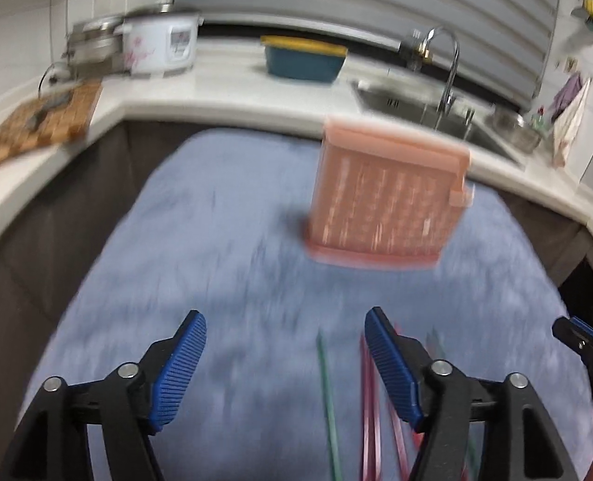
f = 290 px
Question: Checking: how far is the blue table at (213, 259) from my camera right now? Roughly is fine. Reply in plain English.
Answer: About 301 millimeters.

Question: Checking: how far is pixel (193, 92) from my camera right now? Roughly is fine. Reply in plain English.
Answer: About 572 millimeters.

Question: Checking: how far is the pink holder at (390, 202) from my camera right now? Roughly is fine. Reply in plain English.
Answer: About 278 millimeters.

